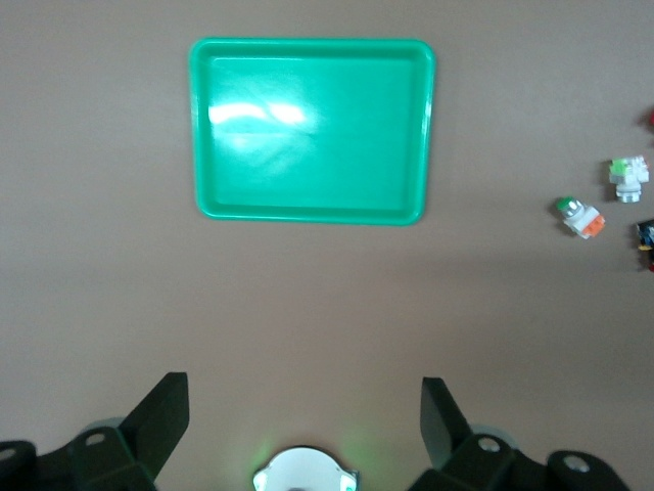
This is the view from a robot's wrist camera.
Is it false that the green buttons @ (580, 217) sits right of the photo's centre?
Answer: no
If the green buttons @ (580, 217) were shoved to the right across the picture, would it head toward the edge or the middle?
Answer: the edge
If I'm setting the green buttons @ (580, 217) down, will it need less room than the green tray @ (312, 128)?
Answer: yes
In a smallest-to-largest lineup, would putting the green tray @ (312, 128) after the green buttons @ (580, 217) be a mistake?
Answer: no
